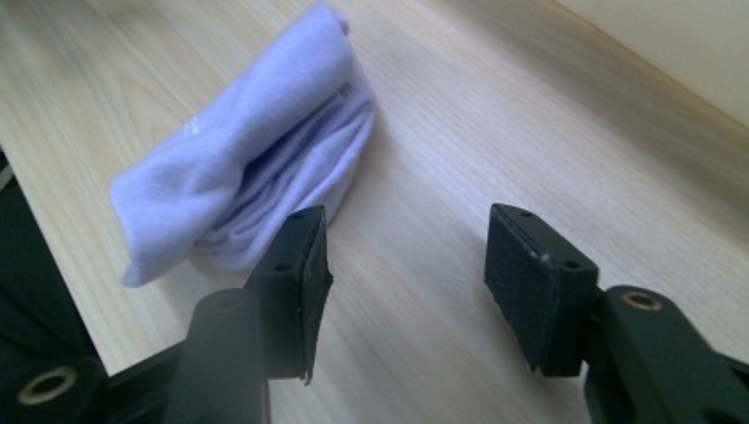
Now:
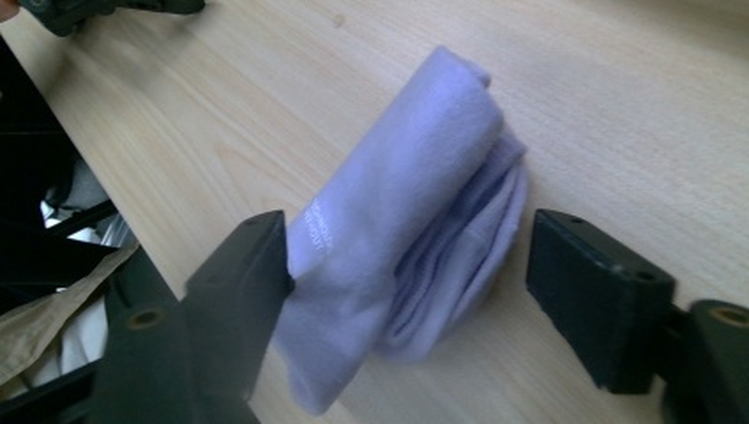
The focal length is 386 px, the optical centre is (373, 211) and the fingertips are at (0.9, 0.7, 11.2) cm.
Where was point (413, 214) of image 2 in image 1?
[264, 111]
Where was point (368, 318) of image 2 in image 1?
[208, 200]
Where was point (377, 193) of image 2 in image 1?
[238, 93]
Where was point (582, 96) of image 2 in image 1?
[432, 82]
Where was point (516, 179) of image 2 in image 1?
[363, 120]
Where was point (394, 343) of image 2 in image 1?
[235, 241]
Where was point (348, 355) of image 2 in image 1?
[180, 227]
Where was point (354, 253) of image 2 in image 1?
[208, 134]
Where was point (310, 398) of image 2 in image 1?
[133, 264]
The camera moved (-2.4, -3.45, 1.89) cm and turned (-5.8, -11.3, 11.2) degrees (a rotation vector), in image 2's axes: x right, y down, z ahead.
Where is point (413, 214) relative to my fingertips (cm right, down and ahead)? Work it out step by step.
Same point in image 1: (264, 111)
Lens distortion: small
Without the rotation = (264, 111) rotated by (5.8, 11.3, -11.2) degrees = (320, 89)
Shift in y = 89 - 214 = -125 px
Pixels from centre = 89 - 211 = -122 px
Depth = (focal length · move down - pixels from centre · move ahead) / shift = (386 · (-3.45) - (-122) · 1.89) / (-125) = (-1331.7 - (-230.58)) / (-125) = -1101.12 / (-125) = 8.8 cm
Right of the camera = (x - centre x) · depth / focal length = (413 - 373) · 8.8 / 386 = 0.9 cm
Down from the camera = (y - centre y) · depth / focal length = (214 - 211) · 8.8 / 386 = 0.1 cm
From the fingertips = (right, down, depth) - fingertips = (0.9, 0.1, 8.8) - (0.9, 0.7, 11.2) = (0.0, -0.6, -2.4) cm
Between the fingers? maybe
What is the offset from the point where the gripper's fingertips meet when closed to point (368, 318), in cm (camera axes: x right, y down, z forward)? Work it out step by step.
Same point in image 1: (208, 200)
Lens distortion: small
Without the rotation = (208, 200) rotated by (5.8, 11.3, -11.2) degrees = (288, 186)
Shift in y = 186 - 318 = -132 px
Pixels from centre = 186 - 211 = -25 px
Depth = (focal length · move down - pixels from centre · move ahead) / shift = (386 · (-3.45) - (-25) · 1.89) / (-132) = (-1331.7 - (-47.25)) / (-132) = -1284.45 / (-132) = 9.7 cm
Right of the camera = (x - centre x) · depth / focal length = (368 - 373) · 9.7 / 386 = -0.1 cm
Down from the camera = (y - centre y) · depth / focal length = (318 - 211) · 9.7 / 386 = 2.7 cm
From the fingertips = (right, down, depth) - fingertips = (-0.1, 2.7, 9.7) - (0.9, 0.7, 11.2) = (-1.0, 2.0, -1.5) cm
Between the fingers? maybe
